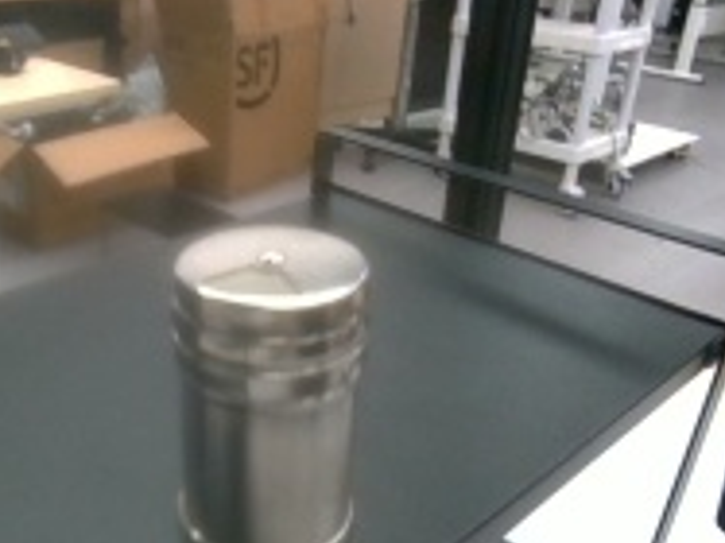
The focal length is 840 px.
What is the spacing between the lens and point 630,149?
317.9cm

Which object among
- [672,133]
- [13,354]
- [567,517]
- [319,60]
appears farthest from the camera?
[672,133]

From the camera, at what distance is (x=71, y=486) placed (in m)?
0.218

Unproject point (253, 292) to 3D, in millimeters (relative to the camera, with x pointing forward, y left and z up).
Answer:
(158, 21, -4)

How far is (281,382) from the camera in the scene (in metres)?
0.163

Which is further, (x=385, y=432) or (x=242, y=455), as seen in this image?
(x=385, y=432)

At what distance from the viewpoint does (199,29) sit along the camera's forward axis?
8.285 ft

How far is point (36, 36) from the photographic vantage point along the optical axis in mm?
1603

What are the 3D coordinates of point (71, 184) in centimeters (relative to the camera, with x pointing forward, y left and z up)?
(213.6, 76.2, 23.0)

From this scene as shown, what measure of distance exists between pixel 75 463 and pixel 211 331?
9.5cm

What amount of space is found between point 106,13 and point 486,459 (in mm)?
2558

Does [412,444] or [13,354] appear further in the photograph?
[13,354]

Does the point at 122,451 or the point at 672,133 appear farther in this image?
the point at 672,133

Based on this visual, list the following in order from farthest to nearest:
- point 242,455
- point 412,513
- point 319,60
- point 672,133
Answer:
point 672,133 → point 319,60 → point 412,513 → point 242,455

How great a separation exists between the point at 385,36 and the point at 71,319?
311.3cm

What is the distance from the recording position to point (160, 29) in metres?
2.605

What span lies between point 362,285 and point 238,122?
252.9 centimetres

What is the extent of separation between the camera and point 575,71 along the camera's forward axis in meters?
3.057

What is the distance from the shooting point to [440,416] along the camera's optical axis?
0.879 ft

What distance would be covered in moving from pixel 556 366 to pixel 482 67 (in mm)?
1229

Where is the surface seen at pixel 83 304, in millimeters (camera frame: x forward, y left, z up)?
(311, 107, -12)

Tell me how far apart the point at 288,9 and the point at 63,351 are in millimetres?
2550

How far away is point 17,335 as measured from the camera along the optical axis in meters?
0.287
